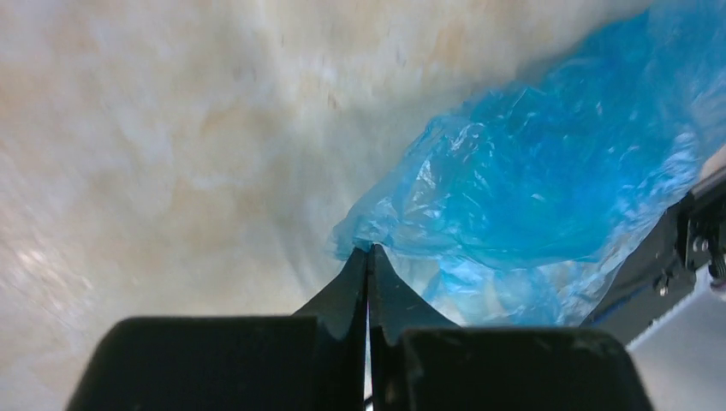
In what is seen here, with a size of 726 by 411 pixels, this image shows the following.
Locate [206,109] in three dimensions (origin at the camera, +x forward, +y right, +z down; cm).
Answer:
(14.5, -6.4, -3.8)

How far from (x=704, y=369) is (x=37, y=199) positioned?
0.645m

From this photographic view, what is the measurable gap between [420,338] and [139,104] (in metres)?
0.144

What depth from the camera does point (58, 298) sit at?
5.49 inches

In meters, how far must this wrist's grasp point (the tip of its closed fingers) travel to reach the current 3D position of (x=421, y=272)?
0.061

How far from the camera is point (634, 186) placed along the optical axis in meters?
0.204

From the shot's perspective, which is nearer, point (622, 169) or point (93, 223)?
point (93, 223)

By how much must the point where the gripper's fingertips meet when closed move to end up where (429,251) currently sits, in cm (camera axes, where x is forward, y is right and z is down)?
(3.1, 2.9, 0.3)

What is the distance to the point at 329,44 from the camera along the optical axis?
6.24 inches

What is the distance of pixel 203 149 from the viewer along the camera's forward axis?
148 mm

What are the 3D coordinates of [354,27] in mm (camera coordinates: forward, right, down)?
(161, -7, -78)

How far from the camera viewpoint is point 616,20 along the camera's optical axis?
0.757 feet

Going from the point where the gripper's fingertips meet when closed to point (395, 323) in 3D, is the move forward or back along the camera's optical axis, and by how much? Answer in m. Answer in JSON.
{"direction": "back", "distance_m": 0.075}

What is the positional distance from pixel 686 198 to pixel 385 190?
1.012 feet

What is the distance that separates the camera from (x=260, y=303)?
0.578 feet

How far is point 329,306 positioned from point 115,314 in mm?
117

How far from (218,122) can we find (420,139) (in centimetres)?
9.7

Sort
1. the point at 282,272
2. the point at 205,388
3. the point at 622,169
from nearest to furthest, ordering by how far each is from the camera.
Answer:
the point at 205,388 < the point at 282,272 < the point at 622,169

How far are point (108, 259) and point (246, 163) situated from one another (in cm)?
6.5

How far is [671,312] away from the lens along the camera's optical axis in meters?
0.364

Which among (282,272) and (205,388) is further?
(282,272)

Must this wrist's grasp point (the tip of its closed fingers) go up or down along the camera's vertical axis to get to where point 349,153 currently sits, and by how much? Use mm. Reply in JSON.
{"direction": "up", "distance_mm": 44}

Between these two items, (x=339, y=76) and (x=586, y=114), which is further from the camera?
(x=586, y=114)

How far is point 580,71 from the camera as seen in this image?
0.216 meters

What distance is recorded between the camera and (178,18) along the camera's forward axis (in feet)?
0.436

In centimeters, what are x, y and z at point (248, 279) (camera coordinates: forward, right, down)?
(17.1, -5.6, 3.4)

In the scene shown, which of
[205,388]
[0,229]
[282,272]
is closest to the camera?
[205,388]
